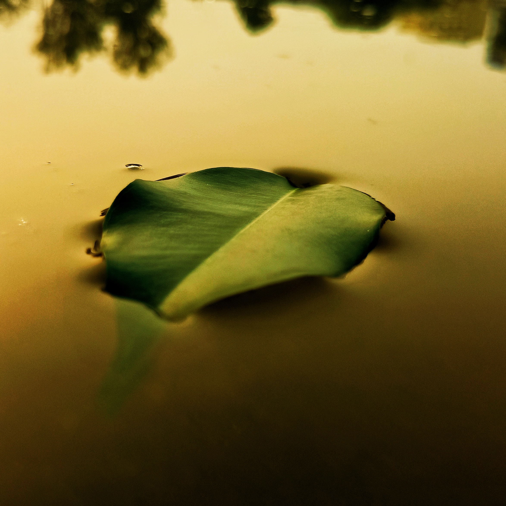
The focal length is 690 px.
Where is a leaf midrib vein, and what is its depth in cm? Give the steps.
Position in the image: (231, 238)
Endpoints: (160, 304), (299, 188)
Apparent size = √((299 − 160)² + (304 − 188)²) = 181 px
Physical size ≈ 5.7 cm
Distance = focal length × physical size / apparent size = 690 × 5.7 / 181 = 21.7 cm
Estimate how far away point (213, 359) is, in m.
0.175
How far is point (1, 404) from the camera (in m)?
0.164
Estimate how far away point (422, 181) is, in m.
0.254
